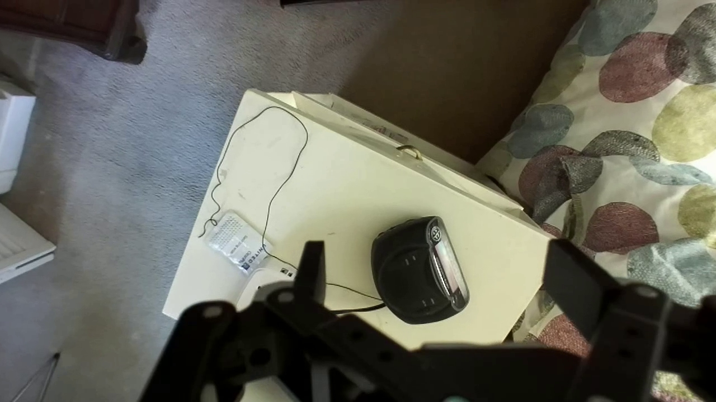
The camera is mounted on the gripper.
Could you work out the distance between the surface at <28, 271> and the surface at <282, 210>? Measure in inches. Leave out the unit. Answer: 53.7
Which is nearer to us in this shot, the surface at <282, 210> or the surface at <320, 374>? Answer: surface at <320, 374>
How far does the surface at <28, 271> lie from the point of view of this shot? Measure in inches. Leave out the unit. Answer: 55.5
closer one? the surface at <156, 290> / the surface at <616, 336> Answer: surface at <616, 336>
